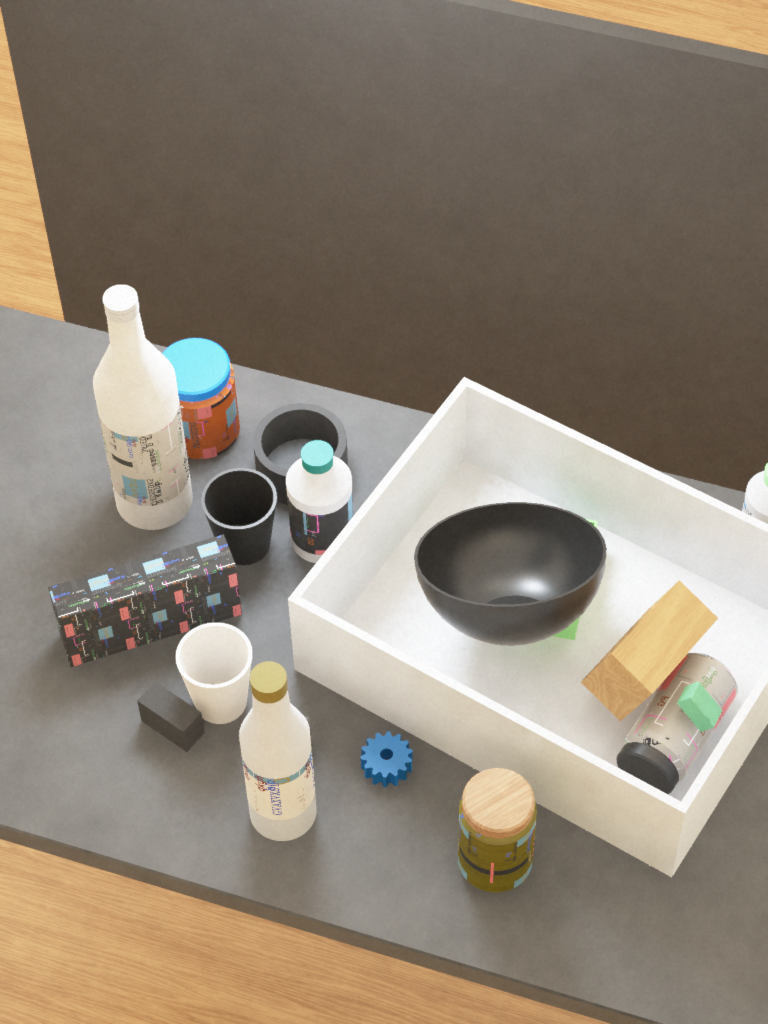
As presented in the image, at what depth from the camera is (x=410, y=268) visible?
2.63m

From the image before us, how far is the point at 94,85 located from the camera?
255.1cm

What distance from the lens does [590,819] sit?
194.2 centimetres

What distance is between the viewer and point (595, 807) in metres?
1.92

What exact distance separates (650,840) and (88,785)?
507 mm

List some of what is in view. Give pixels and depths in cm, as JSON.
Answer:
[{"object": "bottle", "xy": [277, 758], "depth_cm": 184.4}, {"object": "block", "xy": [171, 716], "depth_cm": 199.3}]

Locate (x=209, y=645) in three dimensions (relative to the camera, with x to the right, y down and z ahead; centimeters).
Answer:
(-16.0, 12.2, 201.5)

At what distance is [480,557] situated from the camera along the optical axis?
2066mm

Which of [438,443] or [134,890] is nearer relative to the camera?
[438,443]

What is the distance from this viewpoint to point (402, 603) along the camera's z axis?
82.73 inches

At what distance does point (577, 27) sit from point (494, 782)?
32.52 inches

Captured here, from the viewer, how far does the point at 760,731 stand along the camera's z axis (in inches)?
78.97

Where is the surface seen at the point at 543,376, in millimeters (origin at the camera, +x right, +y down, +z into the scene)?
(196, -167, 2708)

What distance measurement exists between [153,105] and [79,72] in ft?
0.30

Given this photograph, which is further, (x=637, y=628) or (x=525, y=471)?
(x=525, y=471)

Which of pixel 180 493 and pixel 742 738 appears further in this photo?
pixel 180 493

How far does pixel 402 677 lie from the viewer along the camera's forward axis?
6.397 feet

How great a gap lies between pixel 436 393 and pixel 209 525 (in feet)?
2.31
